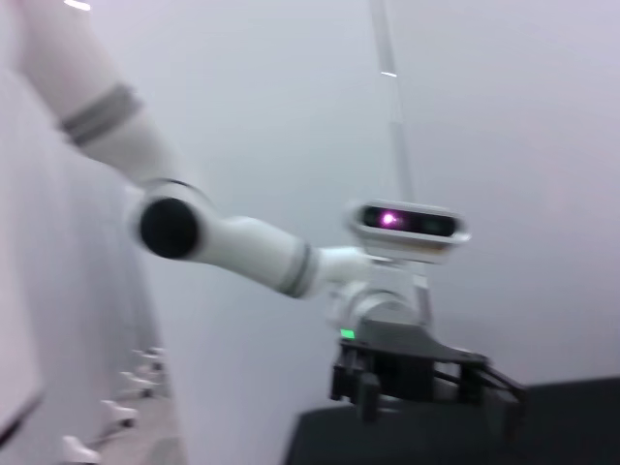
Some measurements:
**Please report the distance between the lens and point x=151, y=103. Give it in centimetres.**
80.6 cm

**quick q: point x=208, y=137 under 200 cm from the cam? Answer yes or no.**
yes

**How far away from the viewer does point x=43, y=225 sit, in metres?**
2.086 m

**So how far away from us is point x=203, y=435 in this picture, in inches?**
35.8 in

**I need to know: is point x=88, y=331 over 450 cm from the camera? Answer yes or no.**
no

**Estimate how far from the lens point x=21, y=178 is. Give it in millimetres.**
1947 mm

